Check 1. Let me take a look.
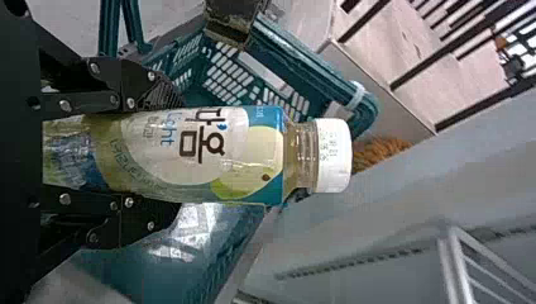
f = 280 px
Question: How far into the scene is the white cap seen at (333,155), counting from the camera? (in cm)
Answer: That's 13.6 centimeters.

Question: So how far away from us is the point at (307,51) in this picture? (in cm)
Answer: Around 16.7 centimeters.

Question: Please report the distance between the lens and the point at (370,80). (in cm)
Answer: Close to 93.8 centimeters.

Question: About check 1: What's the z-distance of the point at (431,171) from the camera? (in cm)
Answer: I'd say 21.1 centimeters.

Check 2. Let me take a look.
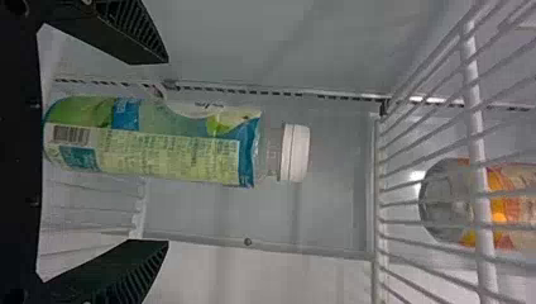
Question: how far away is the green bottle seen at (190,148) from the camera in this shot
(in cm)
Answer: Around 17.4 centimeters.

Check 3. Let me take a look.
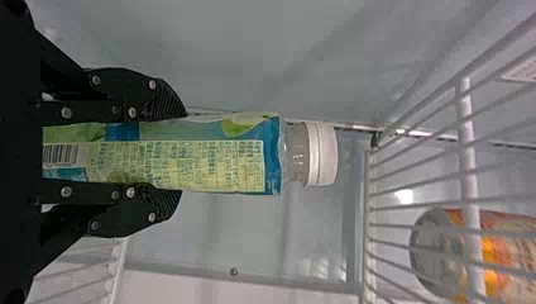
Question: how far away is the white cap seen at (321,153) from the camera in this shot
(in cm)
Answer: Maybe 14.3 centimeters.

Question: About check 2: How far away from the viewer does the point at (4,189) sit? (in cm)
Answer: 7.0 centimeters, roughly.

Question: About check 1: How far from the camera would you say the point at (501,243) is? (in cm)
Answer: Approximately 23.4 centimeters.

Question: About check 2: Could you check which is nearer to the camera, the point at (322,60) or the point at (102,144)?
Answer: That's the point at (102,144).

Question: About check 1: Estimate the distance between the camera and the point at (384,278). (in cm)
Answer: 35.1 centimeters from the camera.

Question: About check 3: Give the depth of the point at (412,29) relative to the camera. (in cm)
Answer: Around 16.5 centimeters.

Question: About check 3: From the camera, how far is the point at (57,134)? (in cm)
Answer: 14.5 centimeters from the camera.

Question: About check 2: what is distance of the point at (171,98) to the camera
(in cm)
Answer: About 36.4 centimeters from the camera.

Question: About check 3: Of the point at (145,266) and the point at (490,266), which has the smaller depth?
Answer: It's the point at (490,266).

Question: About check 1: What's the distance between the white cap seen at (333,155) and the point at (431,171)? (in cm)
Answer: That's roughly 12.1 centimeters.

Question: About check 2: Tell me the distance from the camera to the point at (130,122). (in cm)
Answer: About 17.9 centimeters from the camera.

